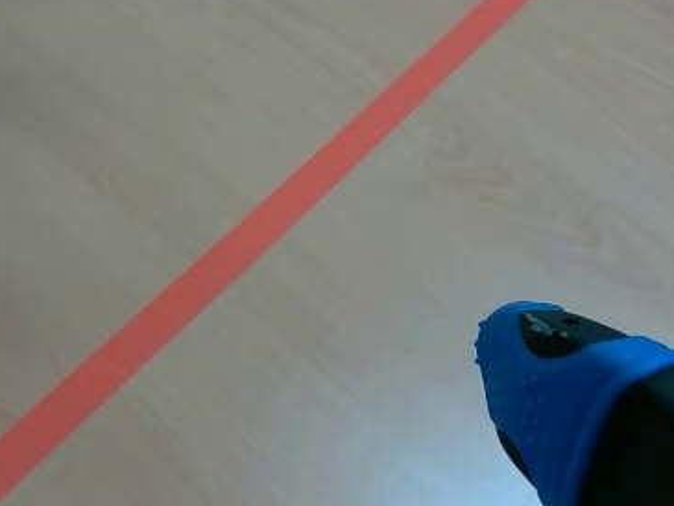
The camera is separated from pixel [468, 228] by 374 millimetres.
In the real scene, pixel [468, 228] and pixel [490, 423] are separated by 102 millimetres, point to point.
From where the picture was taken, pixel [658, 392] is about 81 millimetres away.
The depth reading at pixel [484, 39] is 446 millimetres.
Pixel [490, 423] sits 322 millimetres from the camera.
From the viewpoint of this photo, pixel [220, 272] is 340 millimetres away.
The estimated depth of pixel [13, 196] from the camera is 345 millimetres.
